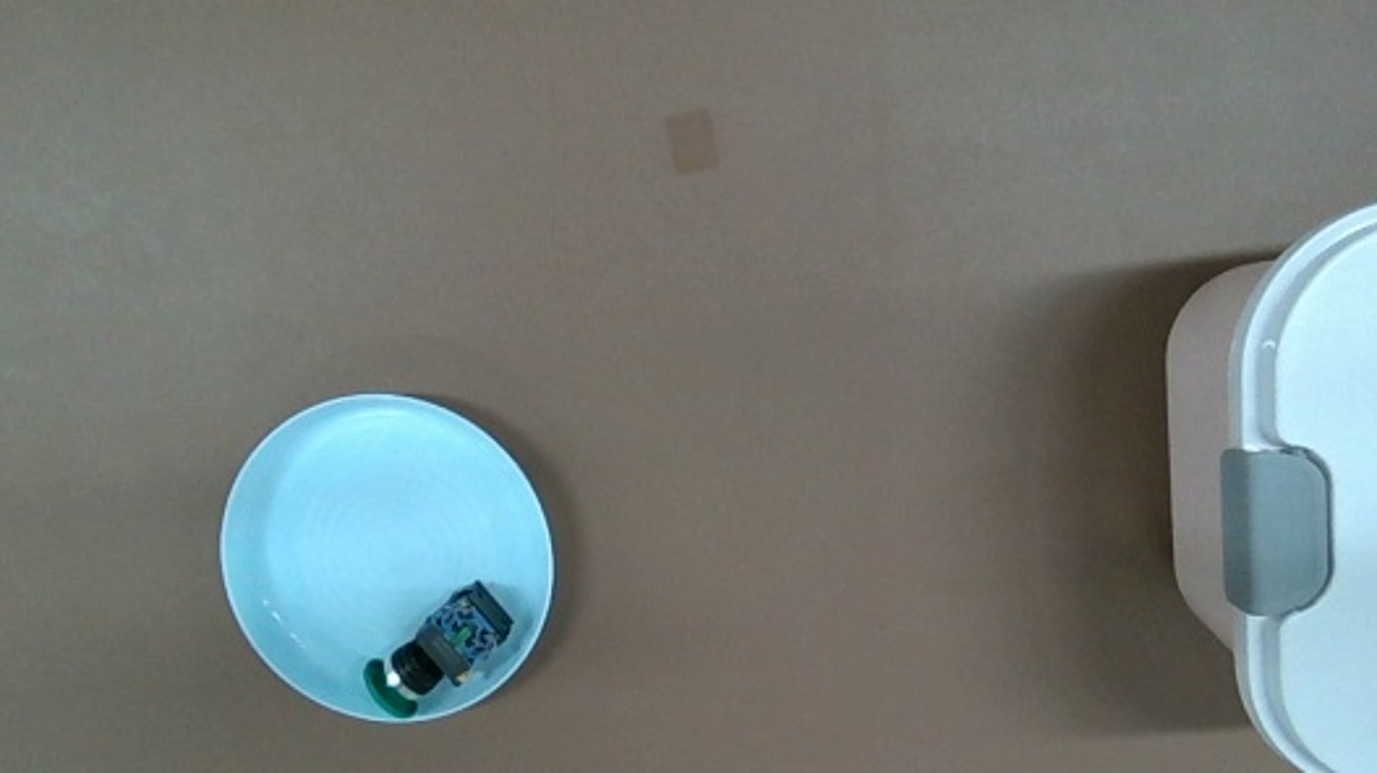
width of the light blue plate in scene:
18.6 cm
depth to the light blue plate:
56.5 cm
